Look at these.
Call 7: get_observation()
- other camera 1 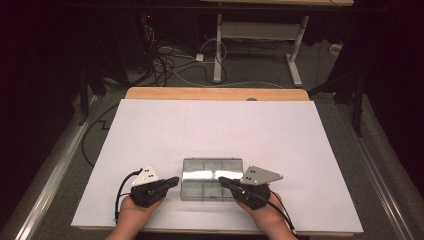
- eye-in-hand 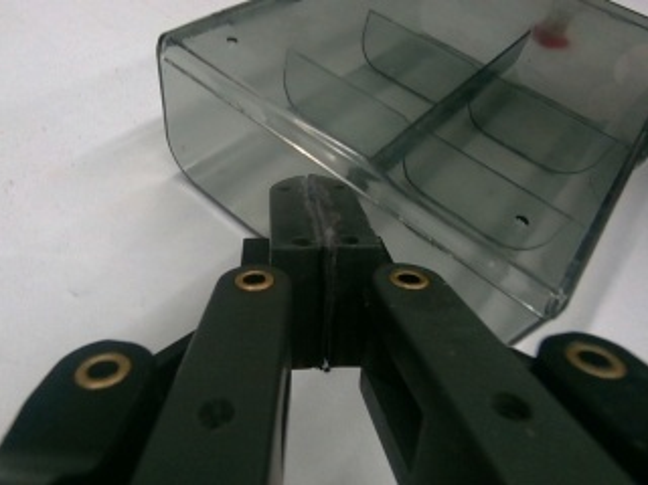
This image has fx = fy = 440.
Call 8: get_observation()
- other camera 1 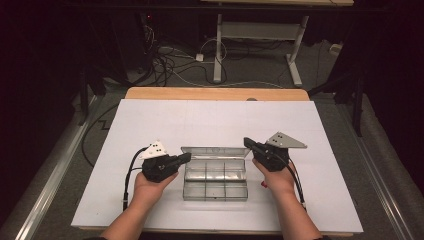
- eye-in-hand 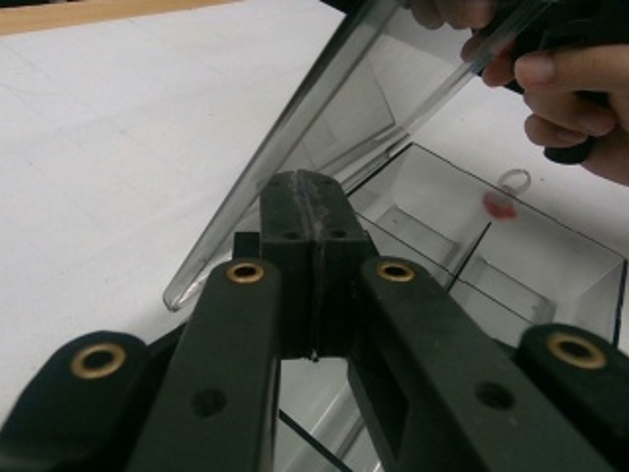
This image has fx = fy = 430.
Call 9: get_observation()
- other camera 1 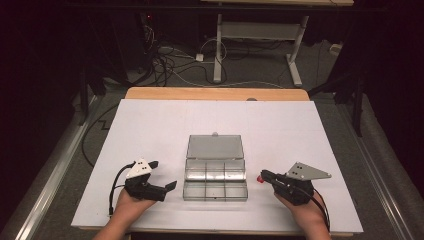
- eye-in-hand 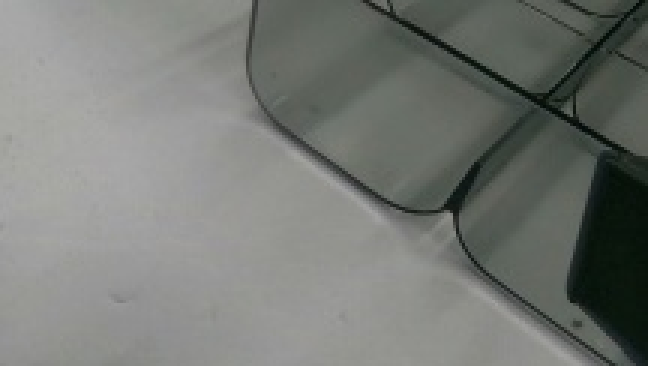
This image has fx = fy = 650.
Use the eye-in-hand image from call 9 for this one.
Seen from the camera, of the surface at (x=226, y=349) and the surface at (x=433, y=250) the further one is the surface at (x=433, y=250).
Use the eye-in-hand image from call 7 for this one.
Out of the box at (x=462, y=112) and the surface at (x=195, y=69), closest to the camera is the surface at (x=195, y=69).
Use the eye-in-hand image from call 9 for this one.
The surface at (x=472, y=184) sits 0.140 metres from the camera.
